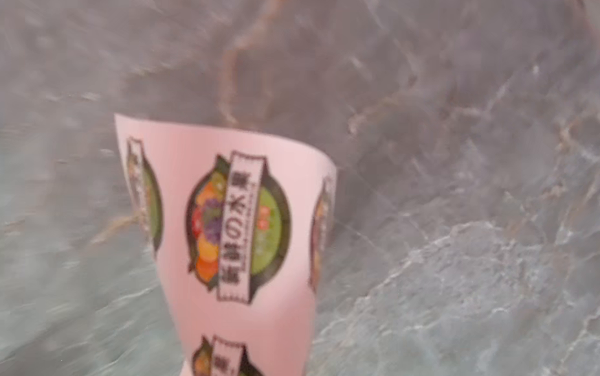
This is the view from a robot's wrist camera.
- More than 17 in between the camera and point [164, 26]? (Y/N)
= N.
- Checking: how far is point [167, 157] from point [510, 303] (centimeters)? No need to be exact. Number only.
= 15
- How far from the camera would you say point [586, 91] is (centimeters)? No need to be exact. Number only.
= 19
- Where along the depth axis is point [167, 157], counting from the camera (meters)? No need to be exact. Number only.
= 0.08
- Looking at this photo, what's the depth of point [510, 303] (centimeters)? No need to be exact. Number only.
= 18
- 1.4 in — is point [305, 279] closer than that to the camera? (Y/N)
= N.
